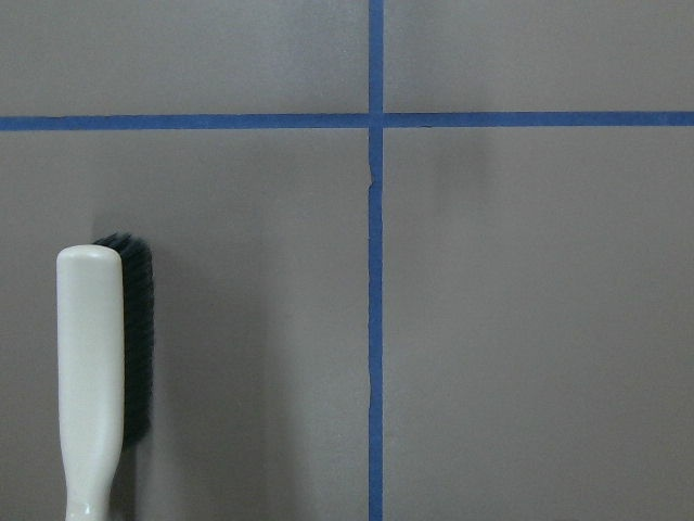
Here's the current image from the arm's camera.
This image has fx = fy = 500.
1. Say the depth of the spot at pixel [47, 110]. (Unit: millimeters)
353 mm.
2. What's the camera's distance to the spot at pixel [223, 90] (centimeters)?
35.0 cm.
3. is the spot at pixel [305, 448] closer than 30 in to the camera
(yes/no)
Yes.
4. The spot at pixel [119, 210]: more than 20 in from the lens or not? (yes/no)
No.
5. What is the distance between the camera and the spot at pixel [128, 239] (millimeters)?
349 mm.
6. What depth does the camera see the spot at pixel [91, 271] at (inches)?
12.0 in.
